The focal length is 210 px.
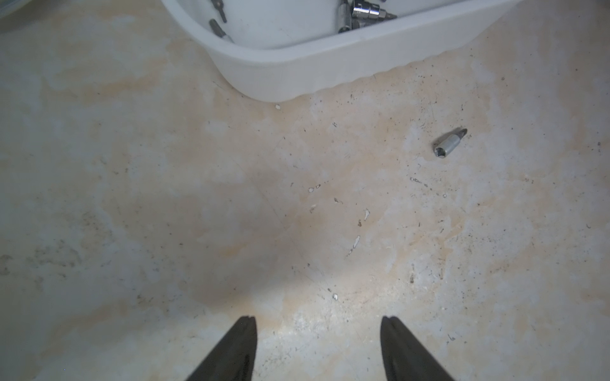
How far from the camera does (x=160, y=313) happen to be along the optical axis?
145 millimetres

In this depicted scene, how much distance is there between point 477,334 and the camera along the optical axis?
0.175 metres

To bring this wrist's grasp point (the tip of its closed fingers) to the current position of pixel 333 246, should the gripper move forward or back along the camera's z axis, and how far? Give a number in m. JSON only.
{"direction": "forward", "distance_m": 0.066}

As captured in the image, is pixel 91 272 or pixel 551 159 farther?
pixel 551 159

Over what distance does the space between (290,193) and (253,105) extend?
0.067 m

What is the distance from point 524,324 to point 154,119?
0.331m

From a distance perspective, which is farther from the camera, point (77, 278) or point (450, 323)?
point (450, 323)

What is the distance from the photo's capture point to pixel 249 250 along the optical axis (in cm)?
15.4

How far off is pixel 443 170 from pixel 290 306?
158 mm

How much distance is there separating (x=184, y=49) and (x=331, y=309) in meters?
0.206

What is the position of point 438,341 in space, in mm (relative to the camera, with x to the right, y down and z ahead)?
(103, 108, 170)

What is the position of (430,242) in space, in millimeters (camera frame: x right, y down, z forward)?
(97, 34, 172)

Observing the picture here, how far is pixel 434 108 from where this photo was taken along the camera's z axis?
0.176 meters

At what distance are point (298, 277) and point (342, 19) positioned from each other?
0.600 ft

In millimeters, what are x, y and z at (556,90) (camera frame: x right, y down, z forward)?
(223, -91, 192)

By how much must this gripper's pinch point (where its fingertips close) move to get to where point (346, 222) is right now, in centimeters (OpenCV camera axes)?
(2.8, -3.3, 6.8)

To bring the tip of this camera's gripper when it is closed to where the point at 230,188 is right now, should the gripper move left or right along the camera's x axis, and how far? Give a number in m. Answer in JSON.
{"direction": "left", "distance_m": 0.057}

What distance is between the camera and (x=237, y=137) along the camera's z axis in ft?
0.508

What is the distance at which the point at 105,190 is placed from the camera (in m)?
0.142

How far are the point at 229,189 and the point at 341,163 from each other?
0.279 ft

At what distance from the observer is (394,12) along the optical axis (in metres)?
0.171

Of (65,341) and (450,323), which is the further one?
(450,323)

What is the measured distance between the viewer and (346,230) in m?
0.163

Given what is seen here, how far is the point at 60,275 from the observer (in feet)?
0.451

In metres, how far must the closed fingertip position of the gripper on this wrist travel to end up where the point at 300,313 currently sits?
0.068
